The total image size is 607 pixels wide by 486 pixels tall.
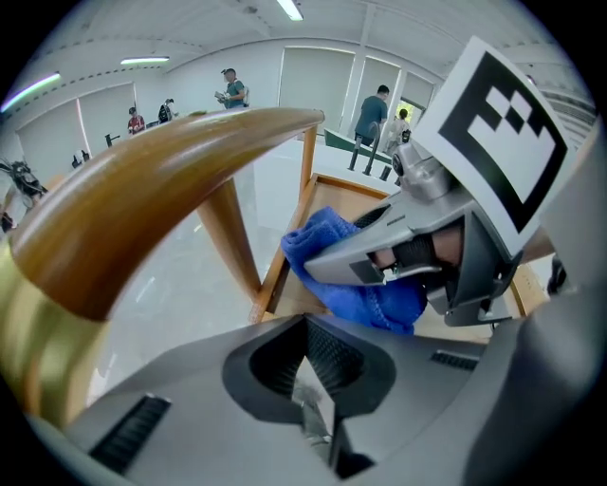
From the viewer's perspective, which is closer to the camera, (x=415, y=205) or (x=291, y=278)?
(x=415, y=205)

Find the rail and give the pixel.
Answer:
[142,209]

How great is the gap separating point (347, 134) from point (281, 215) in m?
3.237

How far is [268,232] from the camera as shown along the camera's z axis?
1.141 meters

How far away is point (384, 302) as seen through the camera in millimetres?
112

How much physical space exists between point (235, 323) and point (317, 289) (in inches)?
29.46

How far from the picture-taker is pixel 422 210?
7.3 centimetres

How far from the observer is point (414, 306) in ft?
0.338

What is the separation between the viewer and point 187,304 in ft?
2.209

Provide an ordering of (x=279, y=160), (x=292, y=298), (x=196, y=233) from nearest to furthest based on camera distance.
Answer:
1. (x=292, y=298)
2. (x=279, y=160)
3. (x=196, y=233)

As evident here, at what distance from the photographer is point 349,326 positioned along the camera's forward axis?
0.218 feet

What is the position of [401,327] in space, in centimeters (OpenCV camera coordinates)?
(9.3, 7.7, 10.8)

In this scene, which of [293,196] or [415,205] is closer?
[415,205]

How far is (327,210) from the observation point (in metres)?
0.146

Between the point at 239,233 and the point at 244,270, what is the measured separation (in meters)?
0.031

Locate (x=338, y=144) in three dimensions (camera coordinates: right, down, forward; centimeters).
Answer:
(56.8, -158.9, 198.6)

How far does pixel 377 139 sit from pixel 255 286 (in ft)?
2.909

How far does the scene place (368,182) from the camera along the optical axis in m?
0.753
